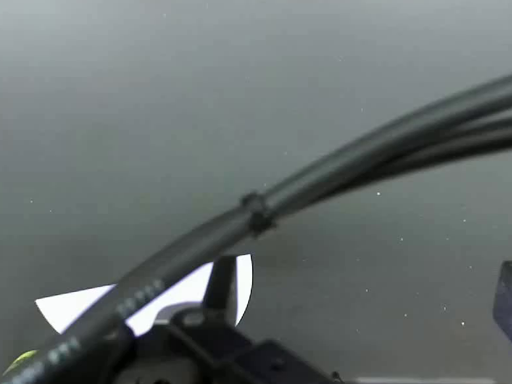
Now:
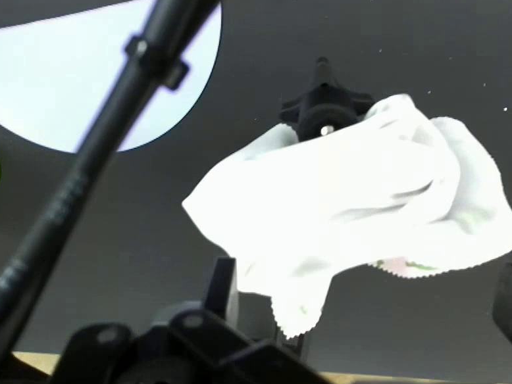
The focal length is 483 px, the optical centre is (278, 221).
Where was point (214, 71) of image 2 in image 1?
[247, 308]
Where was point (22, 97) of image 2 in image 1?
hidden
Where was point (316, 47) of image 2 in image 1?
[320, 289]
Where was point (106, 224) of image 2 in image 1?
out of view
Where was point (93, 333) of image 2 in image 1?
on the gripper
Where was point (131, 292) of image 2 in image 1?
out of view
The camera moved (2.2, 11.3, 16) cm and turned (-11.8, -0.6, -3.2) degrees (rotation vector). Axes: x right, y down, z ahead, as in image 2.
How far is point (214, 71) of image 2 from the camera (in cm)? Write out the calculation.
In image 1: (247, 308)
Lens distortion: small
With the camera's turn undone = (247, 308) rotated by (11.8, 0.6, 3.2) degrees = (251, 206)
Parallax in y = 206 - 71 = 135 px
Pixels from centre = 206 - 221 = -15 px
Depth = (focal length * move down - pixels from centre * move ahead) / parallax = (483 * 11.3 - (-15) * 16) / 135 = (5457.9 - (-240)) / 135 = 5697.9 / 135 = 42.2 cm
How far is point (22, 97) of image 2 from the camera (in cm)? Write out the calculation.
In image 1: hidden, so can't triangulate
Depth ~ 43.8 cm
